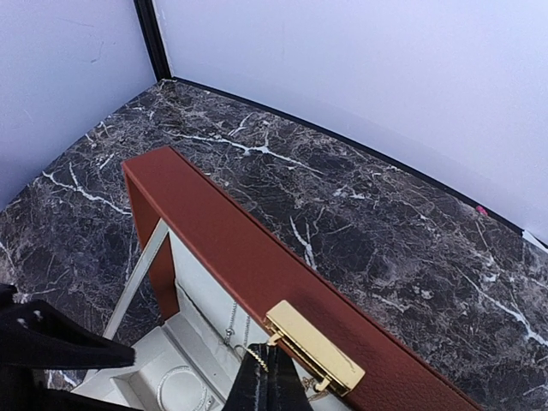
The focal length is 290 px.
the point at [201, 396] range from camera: 243 millimeters
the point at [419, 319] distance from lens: 279 millimeters
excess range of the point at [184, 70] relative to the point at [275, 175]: 205 millimeters
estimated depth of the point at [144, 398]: 241 millimeters
